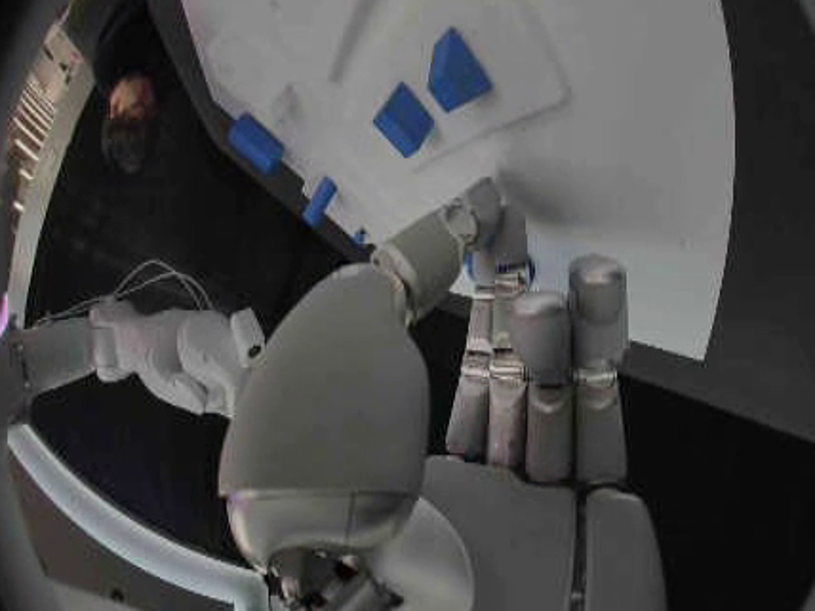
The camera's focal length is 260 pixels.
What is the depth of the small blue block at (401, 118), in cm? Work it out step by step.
Physical size ≈ 2.0 cm
Opposite edges: (386, 101), (422, 140)
Size in pixels = √((422 - 386)² + (140 - 101)²) = 53 px
Depth = focal length · physical size / size in pixels = 260 · 2.0 / 53 = 9.8 cm
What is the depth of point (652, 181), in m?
0.073
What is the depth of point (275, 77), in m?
0.132
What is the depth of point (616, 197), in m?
0.090
